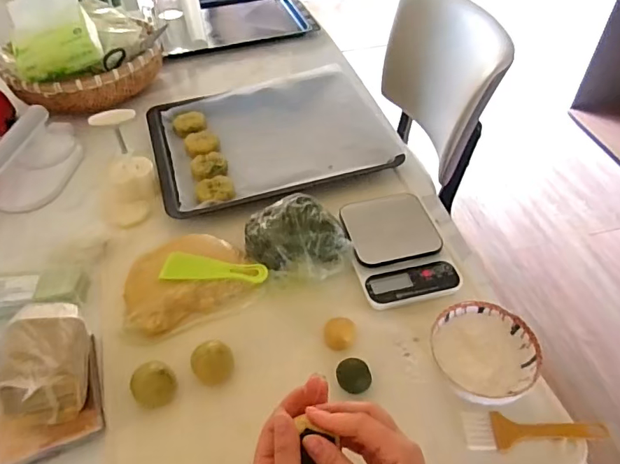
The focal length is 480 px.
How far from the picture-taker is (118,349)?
1.957ft

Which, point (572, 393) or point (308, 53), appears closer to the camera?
point (308, 53)

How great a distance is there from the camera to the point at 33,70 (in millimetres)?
845

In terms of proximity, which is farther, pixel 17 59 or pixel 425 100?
pixel 425 100

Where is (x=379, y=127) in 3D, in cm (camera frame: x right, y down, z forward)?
(12.2, -18.3, 84.2)

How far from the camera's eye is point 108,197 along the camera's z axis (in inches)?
29.58

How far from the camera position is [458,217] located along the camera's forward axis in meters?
1.683

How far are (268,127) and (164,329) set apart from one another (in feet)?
1.395

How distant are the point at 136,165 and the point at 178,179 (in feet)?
0.221

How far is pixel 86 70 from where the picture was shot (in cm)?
87.3

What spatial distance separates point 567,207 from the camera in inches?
69.96

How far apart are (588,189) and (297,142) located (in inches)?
56.03

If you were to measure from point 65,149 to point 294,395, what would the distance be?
0.656 meters

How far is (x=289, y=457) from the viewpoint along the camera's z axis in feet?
1.205

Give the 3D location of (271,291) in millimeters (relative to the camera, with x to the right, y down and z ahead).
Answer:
(-51, 79, 647)

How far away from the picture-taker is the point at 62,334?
1.663ft

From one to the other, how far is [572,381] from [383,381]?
1.016 m

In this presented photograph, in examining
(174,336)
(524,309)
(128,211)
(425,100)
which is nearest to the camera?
(174,336)

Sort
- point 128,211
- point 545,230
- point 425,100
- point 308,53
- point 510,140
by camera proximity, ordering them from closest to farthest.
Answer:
point 128,211 → point 308,53 → point 425,100 → point 545,230 → point 510,140

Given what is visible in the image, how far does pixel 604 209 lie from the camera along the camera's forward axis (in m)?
1.744

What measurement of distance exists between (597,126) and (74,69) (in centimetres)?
225.7

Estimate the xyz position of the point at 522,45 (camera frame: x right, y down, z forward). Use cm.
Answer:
(104.4, -92.0, 237.0)

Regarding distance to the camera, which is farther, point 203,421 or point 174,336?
point 174,336
